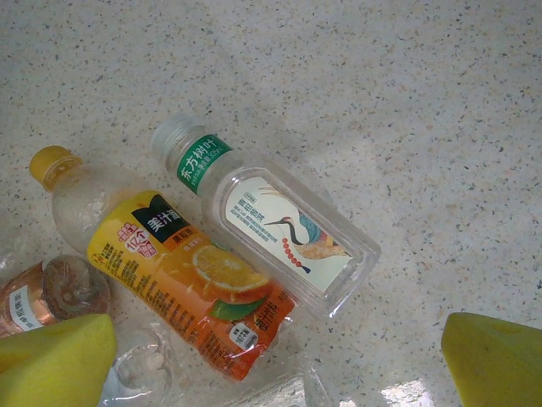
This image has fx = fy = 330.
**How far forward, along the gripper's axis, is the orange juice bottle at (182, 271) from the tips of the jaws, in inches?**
3.4 inches

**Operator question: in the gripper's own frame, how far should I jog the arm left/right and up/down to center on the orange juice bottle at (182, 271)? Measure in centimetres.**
5.4 centimetres to the left, 4.6 centimetres down

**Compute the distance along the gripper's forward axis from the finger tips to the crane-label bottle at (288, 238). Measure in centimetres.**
9.2 centimetres

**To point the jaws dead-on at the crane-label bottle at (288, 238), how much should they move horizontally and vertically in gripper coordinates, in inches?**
0.3 inches to the right, 1.1 inches down

